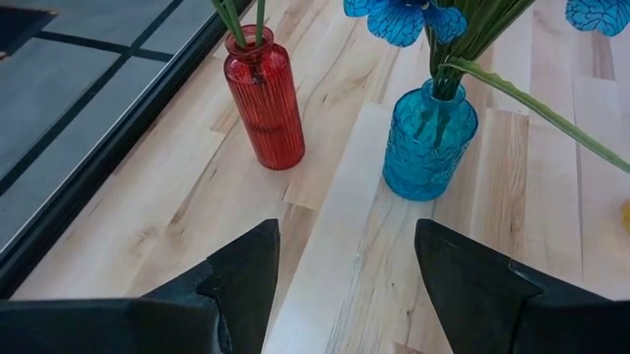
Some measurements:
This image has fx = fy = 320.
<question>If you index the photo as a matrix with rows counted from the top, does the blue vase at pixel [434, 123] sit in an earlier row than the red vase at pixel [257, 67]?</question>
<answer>No</answer>
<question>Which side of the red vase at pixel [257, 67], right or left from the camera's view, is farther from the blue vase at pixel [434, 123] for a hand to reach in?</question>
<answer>Left</answer>
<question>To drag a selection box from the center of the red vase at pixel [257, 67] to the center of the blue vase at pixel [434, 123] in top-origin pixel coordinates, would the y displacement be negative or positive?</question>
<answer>Positive</answer>
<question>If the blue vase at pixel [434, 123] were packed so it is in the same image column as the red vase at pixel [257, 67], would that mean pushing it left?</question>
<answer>Yes</answer>
